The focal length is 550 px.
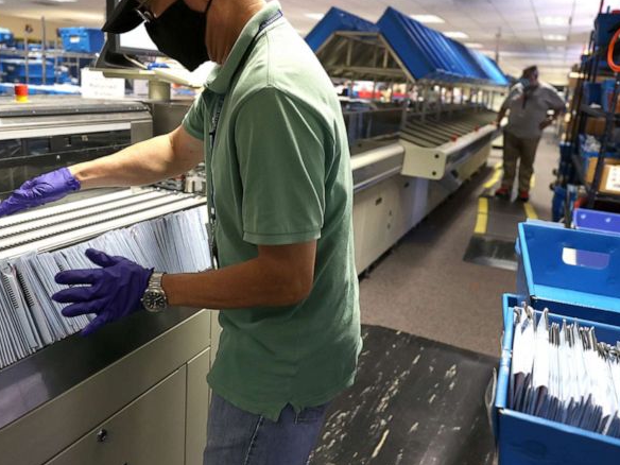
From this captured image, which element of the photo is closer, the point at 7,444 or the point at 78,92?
the point at 7,444

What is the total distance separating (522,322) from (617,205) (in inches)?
134

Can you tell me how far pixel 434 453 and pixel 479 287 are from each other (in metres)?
2.24

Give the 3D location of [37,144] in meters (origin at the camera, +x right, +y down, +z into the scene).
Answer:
(-0.88, -0.28, 1.70)

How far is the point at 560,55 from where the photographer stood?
20206mm

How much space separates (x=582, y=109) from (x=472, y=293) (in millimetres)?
2238

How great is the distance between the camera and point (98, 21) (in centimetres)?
1613

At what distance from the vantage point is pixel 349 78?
17.6 ft

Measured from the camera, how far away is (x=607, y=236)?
7.15ft

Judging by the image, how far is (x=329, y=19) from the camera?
418cm

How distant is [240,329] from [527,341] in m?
0.55

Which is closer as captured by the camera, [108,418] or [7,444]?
[7,444]

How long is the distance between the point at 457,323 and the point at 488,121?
7083 millimetres

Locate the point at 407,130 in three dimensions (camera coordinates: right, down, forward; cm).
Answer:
(90, -97, 526)

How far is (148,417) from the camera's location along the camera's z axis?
1.35 m

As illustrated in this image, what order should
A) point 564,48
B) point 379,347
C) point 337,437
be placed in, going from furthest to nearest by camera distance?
point 564,48 → point 379,347 → point 337,437

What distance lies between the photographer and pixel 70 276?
1.00 metres

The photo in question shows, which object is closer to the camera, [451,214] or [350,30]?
[350,30]

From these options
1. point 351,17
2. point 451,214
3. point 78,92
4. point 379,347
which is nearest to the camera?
point 379,347

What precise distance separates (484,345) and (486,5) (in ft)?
28.4

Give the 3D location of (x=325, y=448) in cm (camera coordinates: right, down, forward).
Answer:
(6, 93, 239)

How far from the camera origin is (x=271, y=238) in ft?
3.03

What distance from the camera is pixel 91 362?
1.12 m
